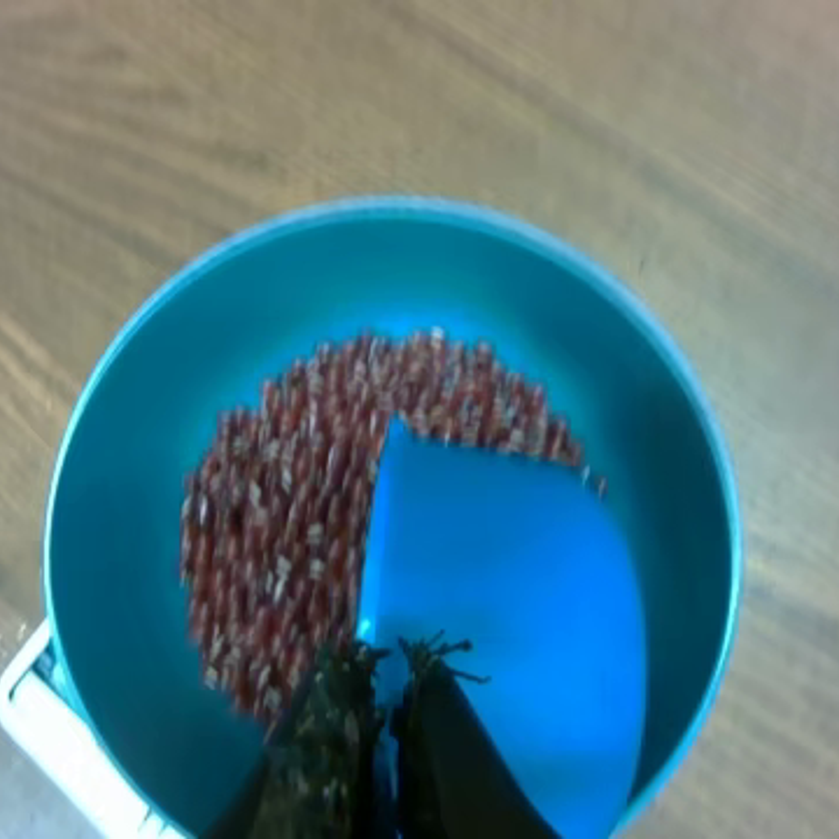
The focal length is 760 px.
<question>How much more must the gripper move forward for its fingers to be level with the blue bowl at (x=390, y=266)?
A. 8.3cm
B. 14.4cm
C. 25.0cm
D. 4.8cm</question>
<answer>B</answer>
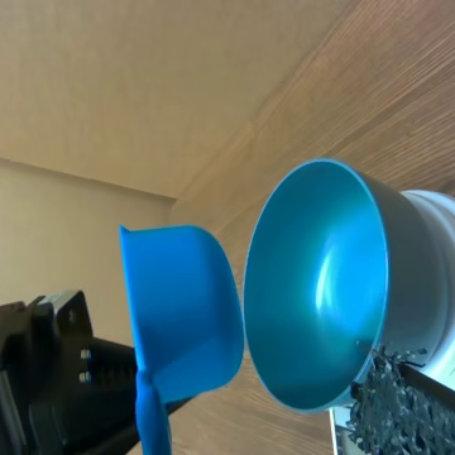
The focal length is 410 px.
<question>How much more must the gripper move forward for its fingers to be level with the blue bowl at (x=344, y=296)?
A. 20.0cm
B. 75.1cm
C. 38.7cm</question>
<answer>A</answer>
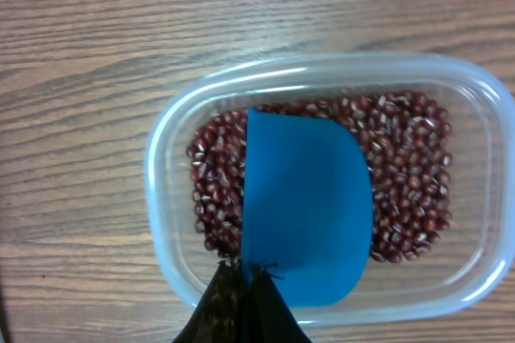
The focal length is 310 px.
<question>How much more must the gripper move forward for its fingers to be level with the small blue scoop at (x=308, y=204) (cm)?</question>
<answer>2.5cm</answer>
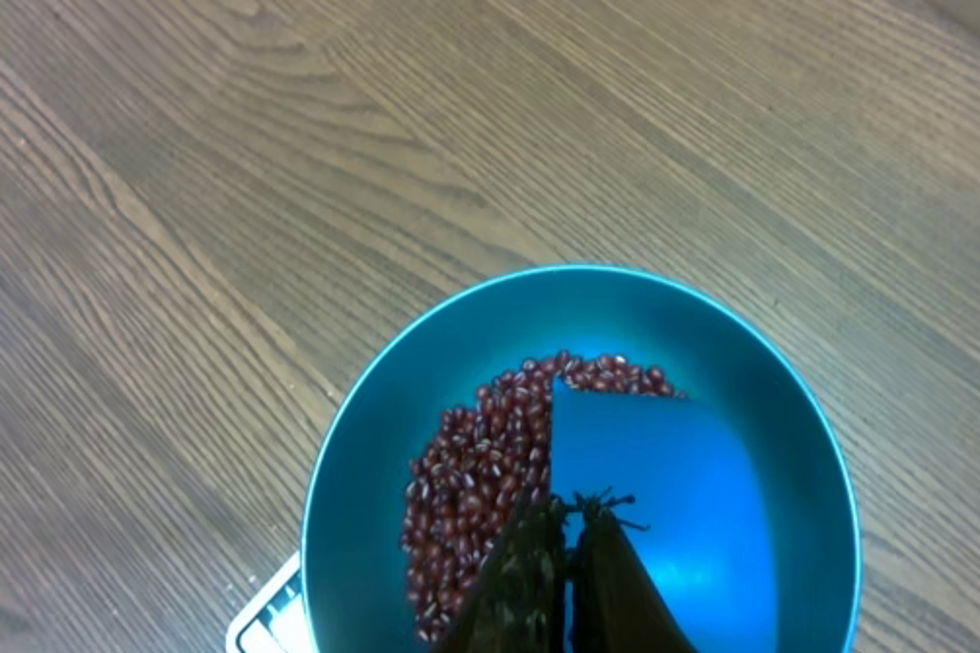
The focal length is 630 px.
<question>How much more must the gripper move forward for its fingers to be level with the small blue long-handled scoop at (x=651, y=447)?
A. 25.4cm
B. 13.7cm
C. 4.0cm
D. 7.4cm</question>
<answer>C</answer>
